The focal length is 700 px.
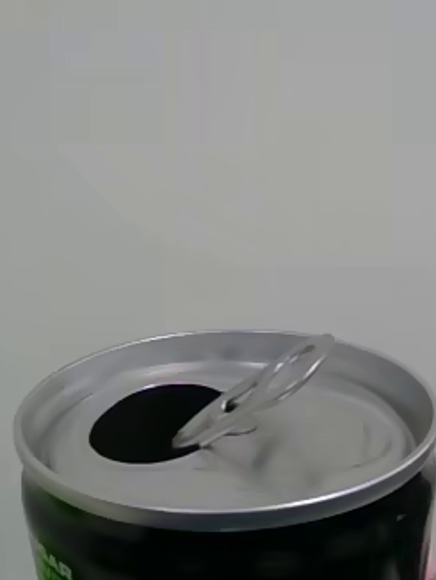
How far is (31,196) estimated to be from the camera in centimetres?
28.8

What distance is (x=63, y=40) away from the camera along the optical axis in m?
0.290

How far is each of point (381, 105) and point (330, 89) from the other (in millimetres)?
31

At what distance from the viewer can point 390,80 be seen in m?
0.362

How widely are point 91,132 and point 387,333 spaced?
18.7 centimetres

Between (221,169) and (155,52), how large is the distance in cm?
5.5

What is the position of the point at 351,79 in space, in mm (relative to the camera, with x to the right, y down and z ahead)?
(66, -102, 354)

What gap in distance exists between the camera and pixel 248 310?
0.333 metres

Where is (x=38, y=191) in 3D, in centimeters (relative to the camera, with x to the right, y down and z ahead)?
(-7.1, -3.9, 28.9)

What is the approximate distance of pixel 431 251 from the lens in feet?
1.256

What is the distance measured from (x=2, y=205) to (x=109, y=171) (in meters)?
0.046

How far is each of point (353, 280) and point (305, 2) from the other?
13.2cm

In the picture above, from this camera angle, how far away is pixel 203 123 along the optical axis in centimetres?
32.3

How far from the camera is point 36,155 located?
0.288 m

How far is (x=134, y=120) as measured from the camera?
0.307 metres

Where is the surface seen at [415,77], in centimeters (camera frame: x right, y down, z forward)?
(10.1, -10.8, 36.8)

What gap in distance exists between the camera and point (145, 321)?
30.9cm

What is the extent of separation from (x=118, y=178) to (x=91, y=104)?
0.031m
